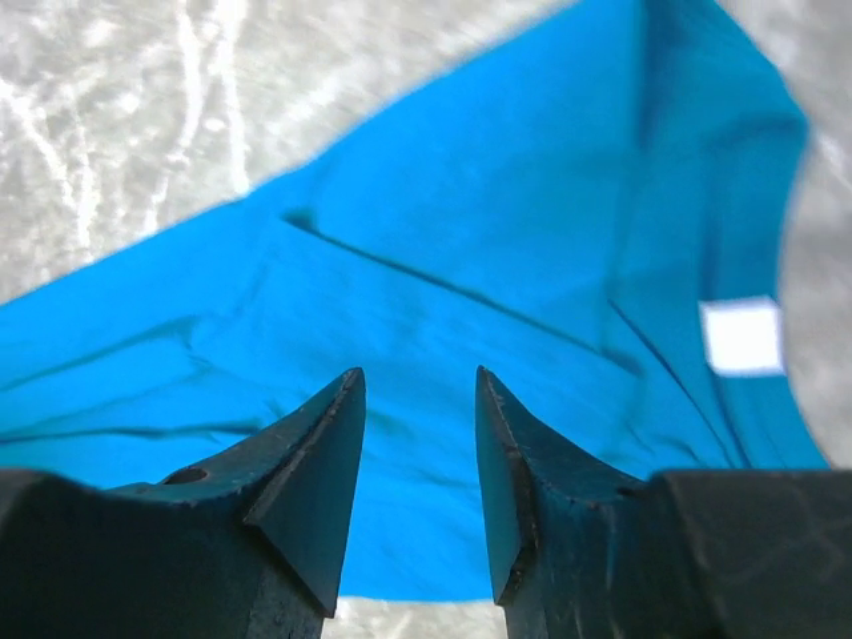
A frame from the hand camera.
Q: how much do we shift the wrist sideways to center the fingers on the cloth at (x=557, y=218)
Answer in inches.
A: 2.0 to the right
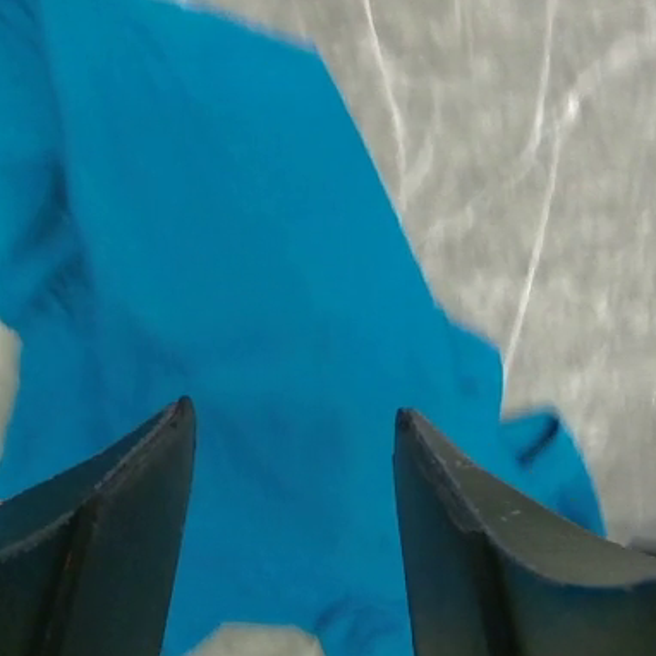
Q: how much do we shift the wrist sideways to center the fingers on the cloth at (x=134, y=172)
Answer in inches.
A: 3.2 to the left
